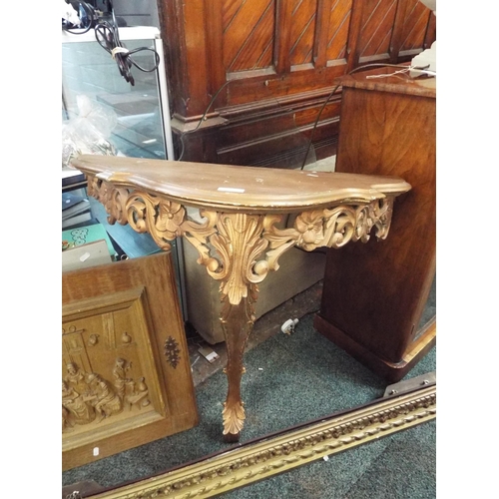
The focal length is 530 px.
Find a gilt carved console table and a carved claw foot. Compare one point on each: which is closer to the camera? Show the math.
Gilt carved console table: at (240, 227), depth ~ 123.1 cm
Carved claw foot: at (233, 420), depth ~ 170.8 cm
Compare the depths: 123.1 < 170.8
Closer: gilt carved console table
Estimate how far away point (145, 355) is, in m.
1.700
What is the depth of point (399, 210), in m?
1.704
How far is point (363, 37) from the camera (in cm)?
240.2
